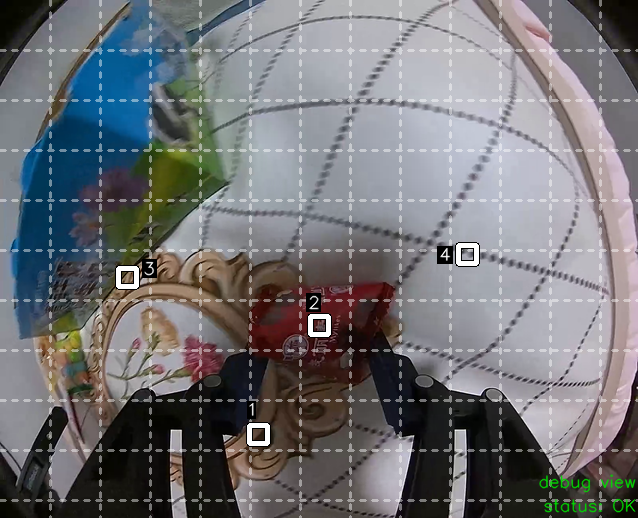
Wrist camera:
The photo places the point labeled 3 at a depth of 176 millimeters.
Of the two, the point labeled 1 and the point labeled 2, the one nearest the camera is the point labeled 2.
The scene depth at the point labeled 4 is 89 millimeters.
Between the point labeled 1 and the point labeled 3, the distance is 174 millimeters.
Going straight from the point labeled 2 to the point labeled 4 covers 68 millimeters.
